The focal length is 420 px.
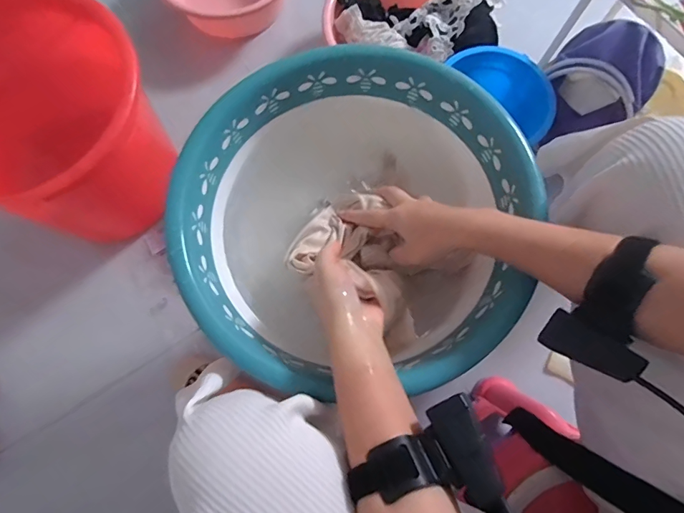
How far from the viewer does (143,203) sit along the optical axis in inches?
28.52

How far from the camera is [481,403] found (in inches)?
26.63

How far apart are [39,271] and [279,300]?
85.2 centimetres

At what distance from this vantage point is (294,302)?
52.8 centimetres

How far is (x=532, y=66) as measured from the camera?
0.728 m

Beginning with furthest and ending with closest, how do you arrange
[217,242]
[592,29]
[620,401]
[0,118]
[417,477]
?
[592,29]
[0,118]
[217,242]
[620,401]
[417,477]

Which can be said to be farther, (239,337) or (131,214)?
(131,214)

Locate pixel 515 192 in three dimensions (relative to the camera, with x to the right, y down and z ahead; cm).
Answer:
(17.9, -6.6, 44.0)

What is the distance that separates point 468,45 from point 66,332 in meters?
1.141

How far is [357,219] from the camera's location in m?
0.477

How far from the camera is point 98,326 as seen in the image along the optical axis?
113.6 centimetres

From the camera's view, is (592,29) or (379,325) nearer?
(379,325)

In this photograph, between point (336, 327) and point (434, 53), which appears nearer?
point (336, 327)

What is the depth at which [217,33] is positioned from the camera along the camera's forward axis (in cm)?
85.6

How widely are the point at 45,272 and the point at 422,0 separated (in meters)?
1.088

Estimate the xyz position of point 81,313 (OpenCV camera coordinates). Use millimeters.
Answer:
(-696, 152, 1109)

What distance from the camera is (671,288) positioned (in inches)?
11.58

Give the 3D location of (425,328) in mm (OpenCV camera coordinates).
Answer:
(91, 78, 460)

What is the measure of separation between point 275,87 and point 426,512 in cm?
42.7

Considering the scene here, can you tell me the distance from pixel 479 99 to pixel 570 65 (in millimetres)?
415

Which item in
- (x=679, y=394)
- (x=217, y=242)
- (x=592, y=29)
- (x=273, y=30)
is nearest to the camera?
(x=679, y=394)

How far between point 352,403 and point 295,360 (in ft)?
0.319

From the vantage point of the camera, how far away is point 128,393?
115.5cm
